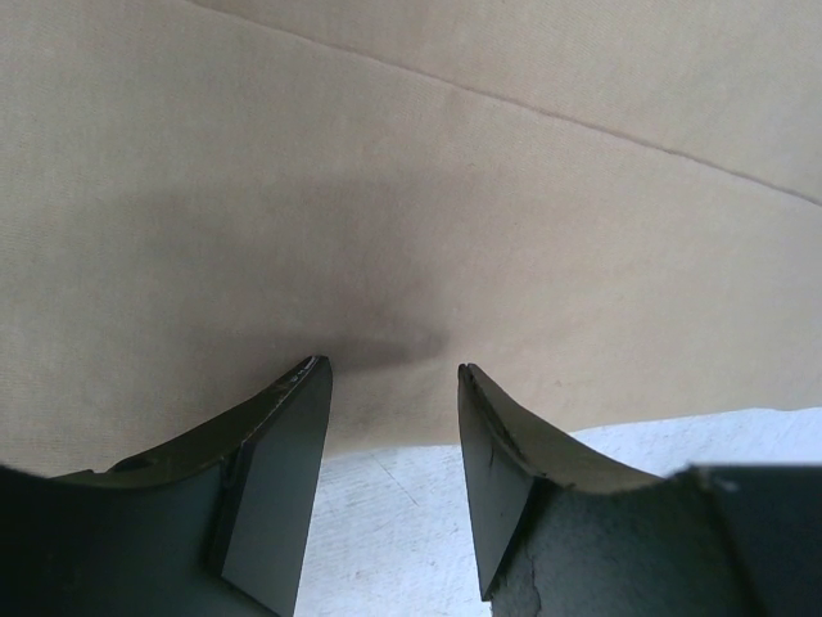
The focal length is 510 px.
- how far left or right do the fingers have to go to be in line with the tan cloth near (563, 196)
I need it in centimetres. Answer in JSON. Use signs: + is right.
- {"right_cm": 5.5}
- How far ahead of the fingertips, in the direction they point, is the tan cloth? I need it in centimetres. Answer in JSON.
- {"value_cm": 5.3}
